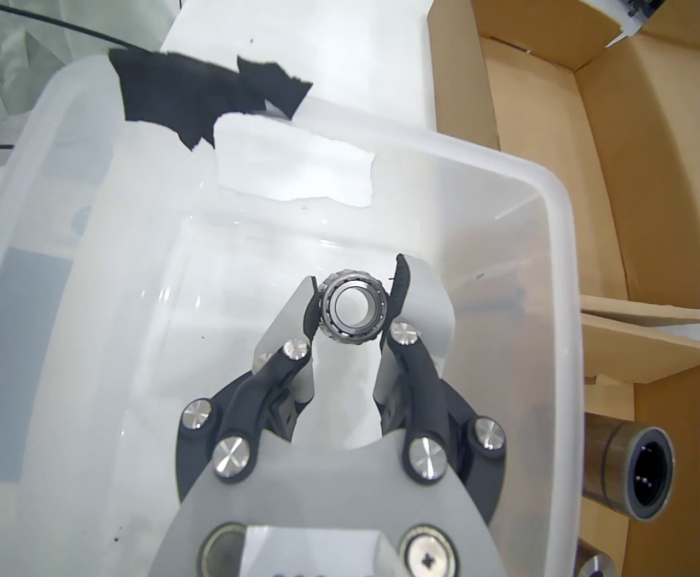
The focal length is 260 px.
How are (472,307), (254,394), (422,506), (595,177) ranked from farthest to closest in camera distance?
(595,177) → (472,307) → (254,394) → (422,506)

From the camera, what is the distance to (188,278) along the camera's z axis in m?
0.161

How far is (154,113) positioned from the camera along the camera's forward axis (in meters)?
0.095

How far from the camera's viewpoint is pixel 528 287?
10.7 centimetres

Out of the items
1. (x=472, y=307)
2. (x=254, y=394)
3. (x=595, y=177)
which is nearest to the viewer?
(x=254, y=394)

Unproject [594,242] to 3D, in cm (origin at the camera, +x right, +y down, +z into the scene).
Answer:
(23.6, -3.5, 22.8)

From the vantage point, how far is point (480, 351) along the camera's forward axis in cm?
12.5

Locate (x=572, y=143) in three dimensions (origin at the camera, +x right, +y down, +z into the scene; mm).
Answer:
(241, -143, 252)

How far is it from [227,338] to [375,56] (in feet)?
0.898

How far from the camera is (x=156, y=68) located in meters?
0.081

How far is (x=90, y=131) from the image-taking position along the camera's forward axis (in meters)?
0.089

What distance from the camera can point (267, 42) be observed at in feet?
0.696

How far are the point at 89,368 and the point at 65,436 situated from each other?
38 mm

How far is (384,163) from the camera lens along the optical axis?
10.8 centimetres

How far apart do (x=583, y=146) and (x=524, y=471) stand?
0.329 m

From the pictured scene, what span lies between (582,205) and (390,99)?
20.8cm

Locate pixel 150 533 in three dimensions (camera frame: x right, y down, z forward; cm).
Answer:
(-10.3, 13.7, 12.9)

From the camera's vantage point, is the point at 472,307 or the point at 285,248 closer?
the point at 472,307

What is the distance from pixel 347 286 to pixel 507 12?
13.57 inches

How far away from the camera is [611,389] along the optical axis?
0.198m

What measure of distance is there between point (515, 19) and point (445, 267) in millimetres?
297

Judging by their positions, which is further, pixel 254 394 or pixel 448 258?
pixel 448 258

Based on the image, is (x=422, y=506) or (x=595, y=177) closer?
(x=422, y=506)
